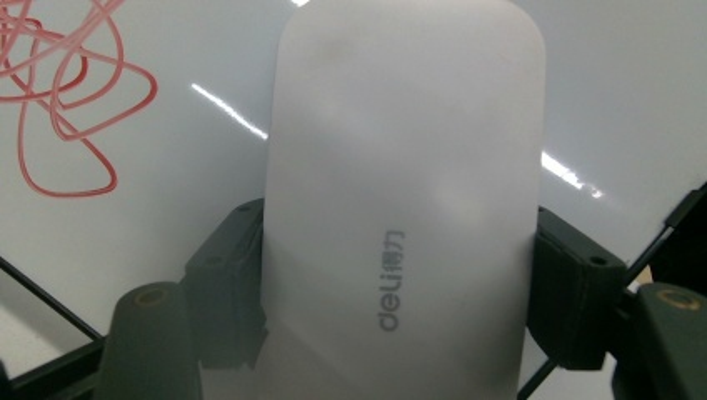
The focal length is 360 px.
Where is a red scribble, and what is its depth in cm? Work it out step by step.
Location: (19, 25)
Opposite edges: (78, 29), (78, 197)
Span in pixels = 197 − 29 = 168 px
Actual span ≈ 5.3 cm
Depth = focal length × actual span ÷ span in pixels = 360 × 5.3 ÷ 168 = 11.4 cm
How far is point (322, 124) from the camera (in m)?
0.077
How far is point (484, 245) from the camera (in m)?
0.077
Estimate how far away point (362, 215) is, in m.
0.077
